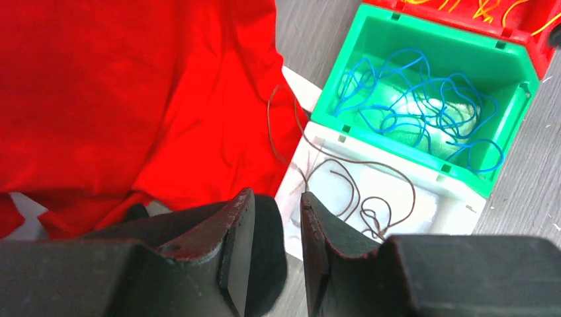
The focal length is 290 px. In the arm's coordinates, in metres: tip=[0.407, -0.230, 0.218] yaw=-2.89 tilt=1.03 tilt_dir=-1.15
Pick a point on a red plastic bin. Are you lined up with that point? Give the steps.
Red plastic bin: pixel (528, 16)
Where the gripper would land if it went straight down: (322, 197)
Offset right in the image ≈ 0.214 m
Offset up in the image ≈ 0.181 m
Image right, in the arm's axes = (cos(yaw), sin(yaw)) = (cos(-2.89), sin(-2.89)) = (-0.969, -0.249)
Image up, in the arm's axes = (-sin(yaw), cos(yaw)) = (0.249, -0.969)
Move = offset right · image right + offset up · image up = 0.214 · (-0.969, -0.249) + 0.181 · (0.249, -0.969) = (-0.162, -0.229) m
Target = tip + move = (0.407, -0.230) + (-0.162, -0.229) = (0.245, -0.459) m
Distance to move = √((-0.162)² + (-0.229)²) = 0.281 m
Lined up (within 0.02 m)? 0.281 ≥ 0.02, so no
